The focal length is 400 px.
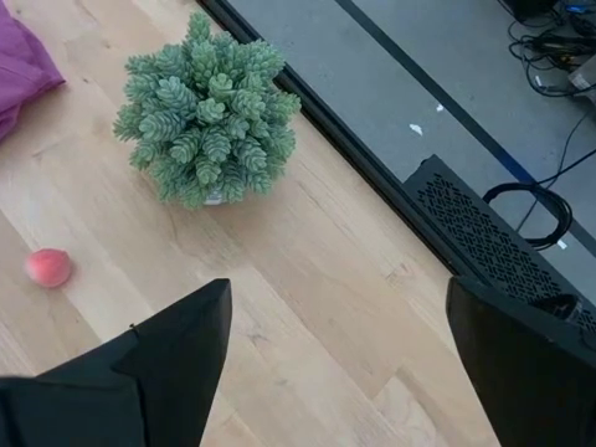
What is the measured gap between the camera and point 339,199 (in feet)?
1.471

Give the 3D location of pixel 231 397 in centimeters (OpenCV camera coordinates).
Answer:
(-5.8, 15.3, 35.2)

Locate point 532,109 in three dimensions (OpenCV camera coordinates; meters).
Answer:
(1.030, -0.500, 1.762)

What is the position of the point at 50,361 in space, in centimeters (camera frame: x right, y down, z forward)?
(-20.5, 11.5, 33.3)

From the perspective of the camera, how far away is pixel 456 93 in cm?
170.8

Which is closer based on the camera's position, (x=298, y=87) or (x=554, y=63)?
(x=298, y=87)

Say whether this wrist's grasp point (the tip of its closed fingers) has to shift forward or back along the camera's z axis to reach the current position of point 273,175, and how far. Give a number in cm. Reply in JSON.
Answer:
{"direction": "forward", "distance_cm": 23.7}

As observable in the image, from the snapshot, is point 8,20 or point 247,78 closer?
point 247,78

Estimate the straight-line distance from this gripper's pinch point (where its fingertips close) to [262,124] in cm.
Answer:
24.1

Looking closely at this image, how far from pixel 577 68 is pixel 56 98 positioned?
2.053 metres

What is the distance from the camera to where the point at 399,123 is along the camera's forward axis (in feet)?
5.219

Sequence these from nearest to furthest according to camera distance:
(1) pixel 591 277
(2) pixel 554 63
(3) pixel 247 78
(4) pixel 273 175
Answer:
1. (3) pixel 247 78
2. (4) pixel 273 175
3. (1) pixel 591 277
4. (2) pixel 554 63

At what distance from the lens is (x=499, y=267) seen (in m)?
0.792

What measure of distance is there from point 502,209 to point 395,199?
1281mm

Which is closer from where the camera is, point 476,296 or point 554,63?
point 476,296

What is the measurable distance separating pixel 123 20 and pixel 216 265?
1.048 feet

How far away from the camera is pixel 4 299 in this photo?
1.126 feet

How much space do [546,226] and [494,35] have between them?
96.4 centimetres

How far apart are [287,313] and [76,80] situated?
335 mm

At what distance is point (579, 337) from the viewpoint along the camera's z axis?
0.231 feet

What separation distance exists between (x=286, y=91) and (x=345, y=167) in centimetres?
11.7

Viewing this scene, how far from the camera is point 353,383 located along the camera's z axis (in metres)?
0.379

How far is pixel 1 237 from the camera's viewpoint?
0.361 meters

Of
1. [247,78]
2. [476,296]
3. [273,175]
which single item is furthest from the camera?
[273,175]

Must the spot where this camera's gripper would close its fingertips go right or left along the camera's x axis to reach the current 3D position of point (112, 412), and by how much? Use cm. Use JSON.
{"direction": "left", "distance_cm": 3.6}

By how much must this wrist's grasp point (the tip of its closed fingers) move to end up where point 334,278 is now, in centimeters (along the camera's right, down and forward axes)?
(2.6, 3.7, 30.4)

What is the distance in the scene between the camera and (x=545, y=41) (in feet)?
6.142
